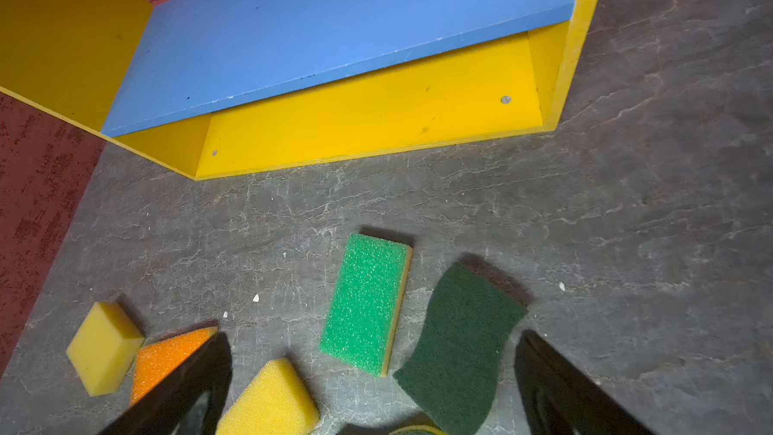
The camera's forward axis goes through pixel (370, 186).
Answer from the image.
[request] Determine where the orange-topped sponge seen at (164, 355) lies with respect to the gripper's fingertips, reporting x, y, z in metres with camera axes x right, y down, z forward.
[reply] (-0.249, 0.145, 0.263)
